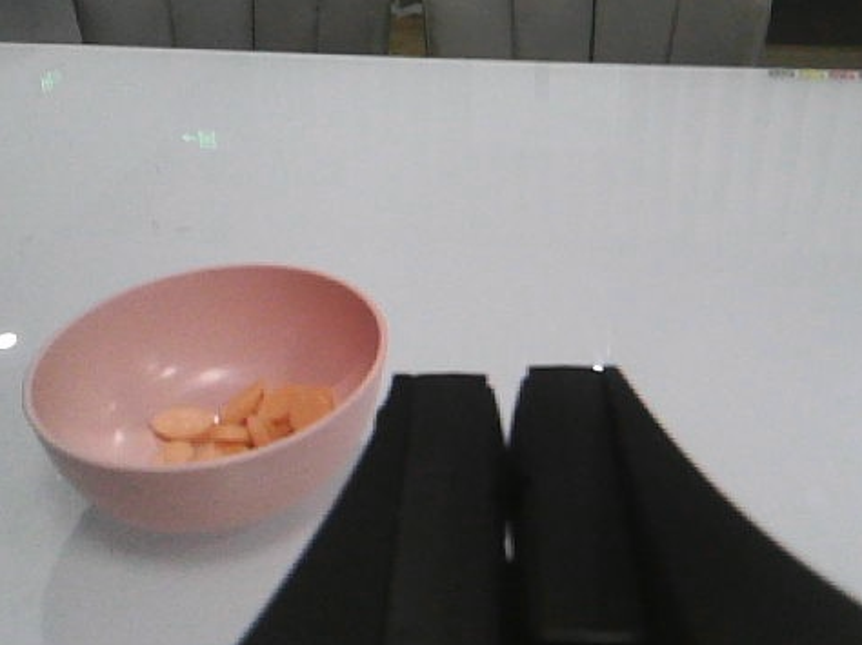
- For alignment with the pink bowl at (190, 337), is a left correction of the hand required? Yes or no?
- yes
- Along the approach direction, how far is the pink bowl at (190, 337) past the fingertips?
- 10.2 inches
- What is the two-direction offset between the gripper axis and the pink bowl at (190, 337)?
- left by 5.5 inches and down by 5.2 inches
